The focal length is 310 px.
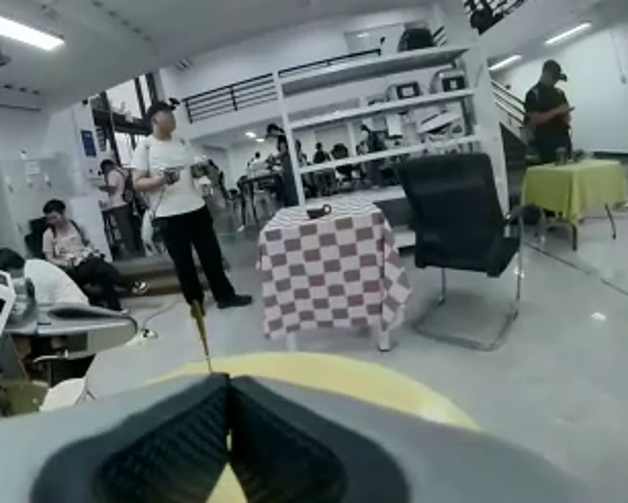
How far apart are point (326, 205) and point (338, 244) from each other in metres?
0.242

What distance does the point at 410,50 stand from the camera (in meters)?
2.752

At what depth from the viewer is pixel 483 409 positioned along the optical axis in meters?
1.288

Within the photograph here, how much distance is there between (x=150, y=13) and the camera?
2.299m

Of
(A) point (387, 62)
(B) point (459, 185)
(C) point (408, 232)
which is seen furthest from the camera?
(C) point (408, 232)

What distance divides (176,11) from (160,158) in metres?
1.842

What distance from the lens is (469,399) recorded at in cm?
136.0

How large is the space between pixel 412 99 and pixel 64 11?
317.7cm

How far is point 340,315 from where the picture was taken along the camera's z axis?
5.683ft

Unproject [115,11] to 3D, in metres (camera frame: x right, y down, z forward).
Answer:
(-1.748, -2.318, 2.023)

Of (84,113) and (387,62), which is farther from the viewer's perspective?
(84,113)

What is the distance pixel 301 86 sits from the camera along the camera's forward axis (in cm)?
297.9

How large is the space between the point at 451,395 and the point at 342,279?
76.2 cm

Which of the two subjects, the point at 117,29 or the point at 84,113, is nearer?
the point at 117,29

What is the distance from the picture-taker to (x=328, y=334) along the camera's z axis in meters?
2.037

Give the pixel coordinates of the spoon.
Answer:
(201, 326)

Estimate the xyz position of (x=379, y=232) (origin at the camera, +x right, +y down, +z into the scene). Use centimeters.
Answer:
(32.2, -9.3, 156.5)

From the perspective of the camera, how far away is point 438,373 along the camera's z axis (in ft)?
5.134
